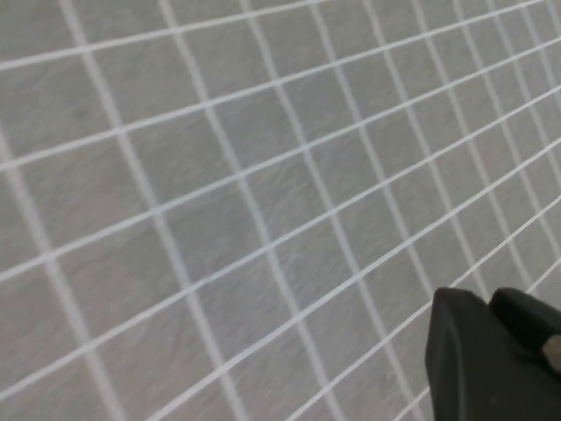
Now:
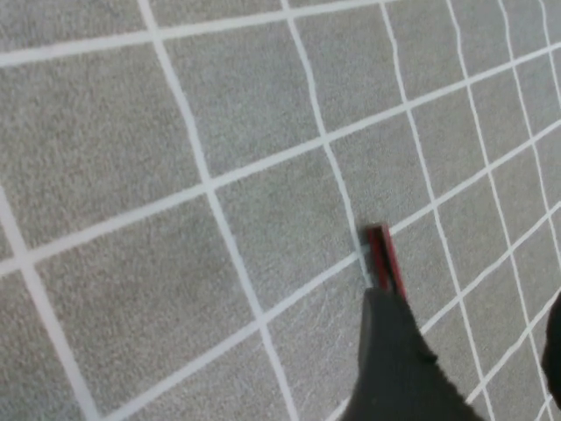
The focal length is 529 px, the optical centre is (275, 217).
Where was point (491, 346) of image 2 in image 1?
[415, 216]
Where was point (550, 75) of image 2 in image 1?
[465, 42]
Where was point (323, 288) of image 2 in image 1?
[281, 164]
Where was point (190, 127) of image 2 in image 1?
[194, 74]
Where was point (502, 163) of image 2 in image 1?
[420, 101]
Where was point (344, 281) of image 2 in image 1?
[295, 161]
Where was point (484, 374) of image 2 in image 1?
[410, 234]
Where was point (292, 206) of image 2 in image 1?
[257, 117]
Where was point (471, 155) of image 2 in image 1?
[390, 95]
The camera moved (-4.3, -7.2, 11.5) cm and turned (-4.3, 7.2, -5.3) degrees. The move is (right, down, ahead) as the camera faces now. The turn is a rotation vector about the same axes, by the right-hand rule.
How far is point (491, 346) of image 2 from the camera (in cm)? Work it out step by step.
Same point in image 1: (415, 216)
Lens distortion: small
With the camera's turn undone = (415, 216) rotated by (4.3, -7.2, 5.3) degrees = (347, 186)
Disparity in y = 186 - 346 = -160 px
Pixels from centre = 186 - 217 = -31 px
Depth = (focal length * move down - pixels from centre * move ahead) / disparity = (529 * (-7.2) - (-31) * 11.5) / (-160) = (-3808.8 - (-356.5)) / (-160) = -3452.3 / (-160) = 21.6 cm
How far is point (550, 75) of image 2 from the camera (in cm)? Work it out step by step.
Same point in image 1: (465, 42)
Lens distortion: small
With the camera's turn undone = (465, 42) rotated by (4.3, -7.2, 5.3) degrees = (414, 20)
Disparity in x = 414 - 550 = -136 px
Pixels from centre = 414 - 275 = 139 px
Depth = (focal length * move right - pixels from centre * move ahead) / disparity = (529 * (-4.3) - 139 * 11.5) / (-136) = (-2274.7 - 1598.5) / (-136) = -3873.2 / (-136) = 28.5 cm
